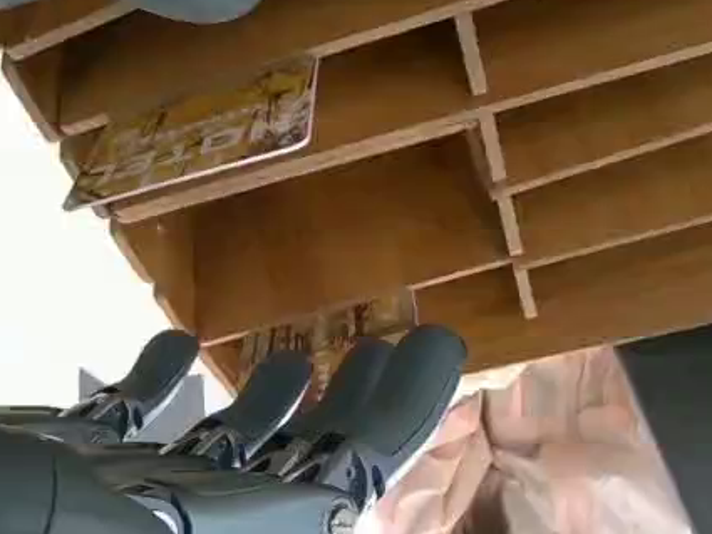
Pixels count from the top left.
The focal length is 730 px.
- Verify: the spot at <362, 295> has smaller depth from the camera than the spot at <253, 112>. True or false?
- false
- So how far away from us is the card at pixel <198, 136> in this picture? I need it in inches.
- Its depth is about 6 in.
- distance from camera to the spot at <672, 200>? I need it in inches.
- 8 in or so.
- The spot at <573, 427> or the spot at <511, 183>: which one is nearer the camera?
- Closer: the spot at <511, 183>
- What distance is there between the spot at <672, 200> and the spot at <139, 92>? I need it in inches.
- Roughly 6 in.
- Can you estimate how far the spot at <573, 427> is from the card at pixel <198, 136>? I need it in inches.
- The distance is about 30 in.
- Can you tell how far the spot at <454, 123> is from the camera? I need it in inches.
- It's about 7 in away.
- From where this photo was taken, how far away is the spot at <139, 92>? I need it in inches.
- 7 in, roughly.
